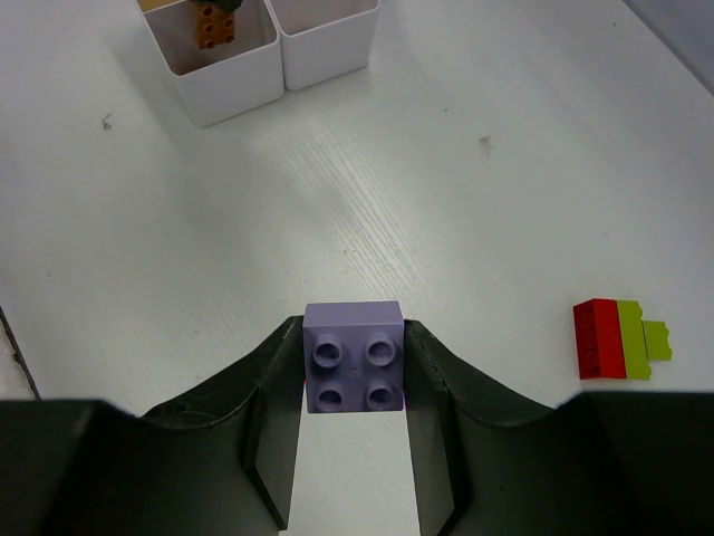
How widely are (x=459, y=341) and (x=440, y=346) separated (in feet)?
0.866

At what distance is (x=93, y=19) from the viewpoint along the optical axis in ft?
1.422

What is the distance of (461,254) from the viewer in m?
0.389

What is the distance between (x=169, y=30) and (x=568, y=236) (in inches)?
15.19

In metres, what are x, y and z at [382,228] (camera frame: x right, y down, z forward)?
(0.026, -0.033, 0.390)

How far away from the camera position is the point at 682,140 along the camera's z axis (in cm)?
44.5

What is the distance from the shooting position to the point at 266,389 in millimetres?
86

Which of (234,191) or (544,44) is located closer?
(234,191)

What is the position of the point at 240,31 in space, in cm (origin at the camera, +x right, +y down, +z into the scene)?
(-9.9, -20.6, 38.4)

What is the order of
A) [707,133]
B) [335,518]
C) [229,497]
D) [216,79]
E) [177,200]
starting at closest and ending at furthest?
[229,497] → [335,518] → [216,79] → [177,200] → [707,133]

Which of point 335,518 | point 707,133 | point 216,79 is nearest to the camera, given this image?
point 335,518

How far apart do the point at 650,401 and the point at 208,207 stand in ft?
1.267

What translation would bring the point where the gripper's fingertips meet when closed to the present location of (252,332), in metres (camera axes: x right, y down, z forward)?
(-0.081, 0.032, 0.206)

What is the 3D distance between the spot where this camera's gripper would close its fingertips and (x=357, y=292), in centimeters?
22.2

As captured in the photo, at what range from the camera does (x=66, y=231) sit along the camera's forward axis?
36.8cm

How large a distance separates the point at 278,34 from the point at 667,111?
404 mm

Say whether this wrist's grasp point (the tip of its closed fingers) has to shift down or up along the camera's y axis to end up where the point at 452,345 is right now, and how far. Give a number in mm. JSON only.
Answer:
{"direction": "down", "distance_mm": 45}

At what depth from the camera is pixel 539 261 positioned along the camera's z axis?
39.3cm

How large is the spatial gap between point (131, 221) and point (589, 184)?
0.423 m

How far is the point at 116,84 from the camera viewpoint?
1.356 feet

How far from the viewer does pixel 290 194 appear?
15.48 inches

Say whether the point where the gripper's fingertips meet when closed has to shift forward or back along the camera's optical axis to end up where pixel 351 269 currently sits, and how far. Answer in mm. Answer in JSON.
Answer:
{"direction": "forward", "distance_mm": 228}

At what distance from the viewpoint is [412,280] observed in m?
0.378

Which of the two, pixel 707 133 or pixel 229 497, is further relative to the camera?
pixel 707 133

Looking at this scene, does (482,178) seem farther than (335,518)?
Yes

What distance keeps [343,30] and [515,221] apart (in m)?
0.229

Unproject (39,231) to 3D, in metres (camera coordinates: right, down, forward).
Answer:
(-0.264, -0.029, 0.366)
